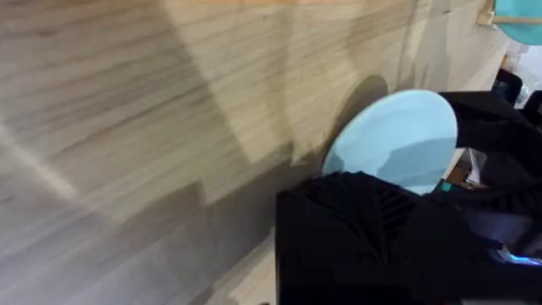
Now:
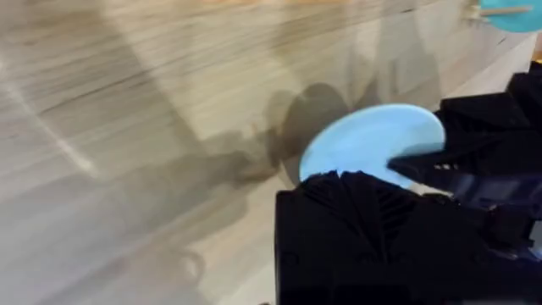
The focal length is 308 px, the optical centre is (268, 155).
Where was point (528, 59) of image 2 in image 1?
[499, 64]
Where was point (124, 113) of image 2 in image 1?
[175, 143]
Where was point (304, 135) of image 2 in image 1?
hidden
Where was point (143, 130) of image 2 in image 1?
[195, 164]
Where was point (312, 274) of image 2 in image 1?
on the gripper
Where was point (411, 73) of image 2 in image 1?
[433, 78]
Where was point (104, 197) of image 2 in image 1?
[136, 262]
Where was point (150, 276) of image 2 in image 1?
out of view
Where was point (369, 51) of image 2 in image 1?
[413, 52]
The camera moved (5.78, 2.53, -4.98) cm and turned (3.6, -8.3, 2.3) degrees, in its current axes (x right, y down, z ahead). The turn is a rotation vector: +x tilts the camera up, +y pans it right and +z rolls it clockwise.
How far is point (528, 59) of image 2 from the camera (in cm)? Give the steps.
Same point in image 1: (499, 64)
Lens distortion: small
Without the rotation = (499, 64) rotated by (-3.6, 8.3, -2.3) degrees = (568, 63)
Shift in x = 568 - 528 = 40 px
Pixels from centre = 568 - 268 = 300 px
Depth = (focal length * move right - pixels from centre * move ahead) / shift = (308 * 5.78 - 300 * (-4.98)) / 40 = (1780.24 - (-1494)) / 40 = 3274.24 / 40 = 81.9 cm
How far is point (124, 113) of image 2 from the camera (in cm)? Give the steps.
Same point in image 1: (175, 143)
Lens distortion: small
Without the rotation = (175, 143) rotated by (-3.6, 8.3, -2.3) degrees = (222, 165)
Shift in x = 222 - 124 = 98 px
Pixels from centre = 222 - 268 = -46 px
Depth = (focal length * move right - pixels from centre * move ahead) / shift = (308 * 5.78 - (-46) * (-4.98)) / 98 = (1780.24 - 229.08) / 98 = 1551.16 / 98 = 15.8 cm
